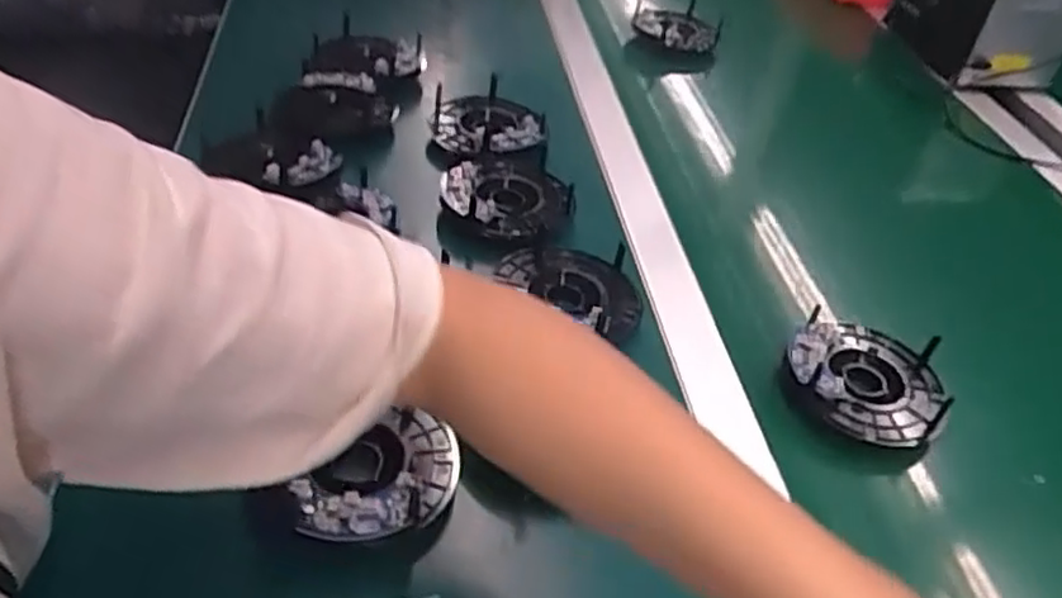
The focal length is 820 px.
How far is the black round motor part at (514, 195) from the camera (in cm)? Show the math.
Endpoints: (439, 195), (573, 206)
Physical size ≈ 10.1 cm
Size in the image = √((573 - 439)² + (206 - 195)²) = 134 px
Depth = focal length × physical size / size in the image = 820 × 10.1 / 134 = 61.8 cm
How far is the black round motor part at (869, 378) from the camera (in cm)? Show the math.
Endpoints: (784, 358), (954, 400)
Physical size ≈ 11.2 cm
Size in the image = √((954 - 784)² + (400 - 358)²) = 175 px
Depth = focal length × physical size / size in the image = 820 × 11.2 / 175 = 52.5 cm
